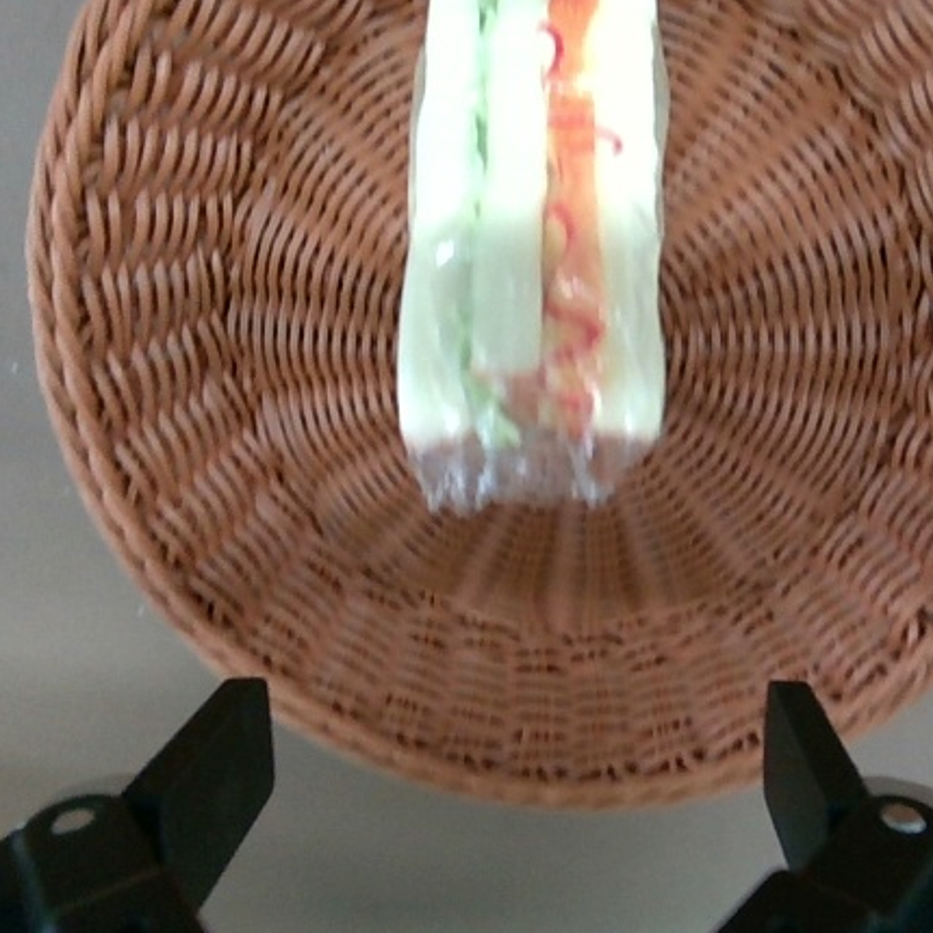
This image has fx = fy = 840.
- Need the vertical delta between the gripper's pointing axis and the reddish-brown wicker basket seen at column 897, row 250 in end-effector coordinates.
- Up by 88 mm
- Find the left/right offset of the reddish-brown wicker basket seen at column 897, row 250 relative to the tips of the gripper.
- Right by 107 mm
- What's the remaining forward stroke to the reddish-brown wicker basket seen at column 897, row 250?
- 107 mm
